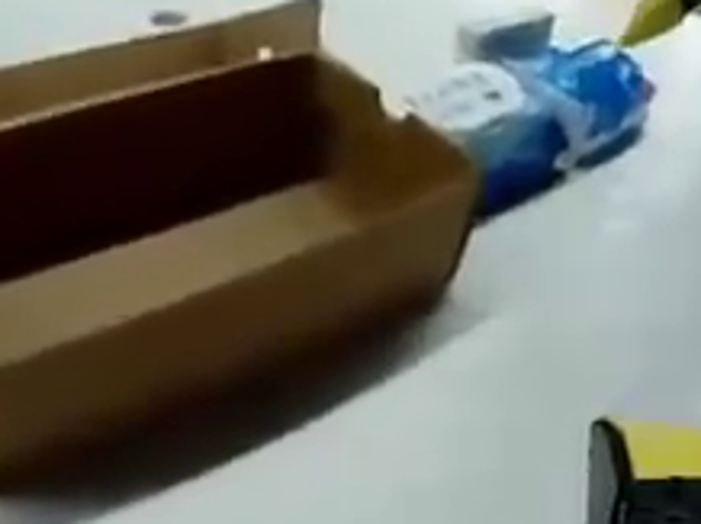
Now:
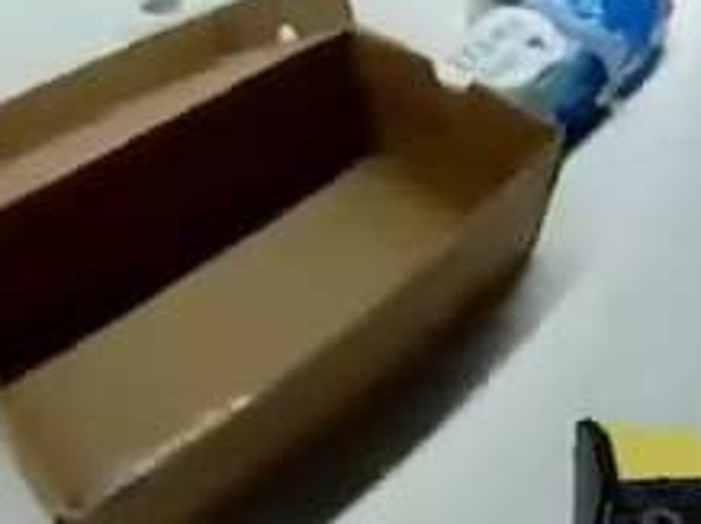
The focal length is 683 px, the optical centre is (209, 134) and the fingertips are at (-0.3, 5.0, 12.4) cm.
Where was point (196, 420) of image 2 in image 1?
[70, 331]
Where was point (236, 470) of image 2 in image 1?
[107, 399]
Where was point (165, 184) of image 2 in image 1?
[111, 155]
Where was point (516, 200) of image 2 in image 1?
[426, 221]
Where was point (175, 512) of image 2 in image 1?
[37, 426]
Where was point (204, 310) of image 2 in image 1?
[125, 274]
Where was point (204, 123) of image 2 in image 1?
[155, 109]
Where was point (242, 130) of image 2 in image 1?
[192, 124]
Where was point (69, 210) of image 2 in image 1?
[19, 159]
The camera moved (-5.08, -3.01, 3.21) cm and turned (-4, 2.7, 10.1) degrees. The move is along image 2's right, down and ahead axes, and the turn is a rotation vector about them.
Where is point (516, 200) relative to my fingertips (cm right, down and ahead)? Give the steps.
Same point in image 1: (426, 221)
Lens distortion: too large to triangulate
Depth: about 30.0 cm
Right of the camera: about 14.6 cm
Down from the camera: about 3.1 cm
Offset = (right, down, depth) - fingertips = (14.6, 3.1, 30.0) - (-0.3, 5.0, 12.4) = (14.9, -1.9, 17.6) cm
Between the fingers? no
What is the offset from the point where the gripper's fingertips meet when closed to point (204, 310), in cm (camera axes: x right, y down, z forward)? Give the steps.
Same point in image 1: (125, 274)
Lens distortion: small
Without the rotation = (125, 274) rotated by (4, -2.7, -10.1) degrees = (115, 241)
Disparity in x = 115 - 204 = -89 px
Pixels from centre = 115 - 209 = -94 px
Depth = (focal length * move right - pixels from centre * move ahead) / disparity = (683 * (-5.08) - (-94) * 3.21) / (-89) = (-3469.64 - (-301.74)) / (-89) = -3167.9 / (-89) = 35.6 cm
Right of the camera: about -0.3 cm
Down from the camera: about 9.4 cm
Offset = (right, down, depth) - fingertips = (-0.3, 9.4, 35.6) - (-0.3, 5.0, 12.4) = (0.0, 4.4, 23.2) cm
Between the fingers? no
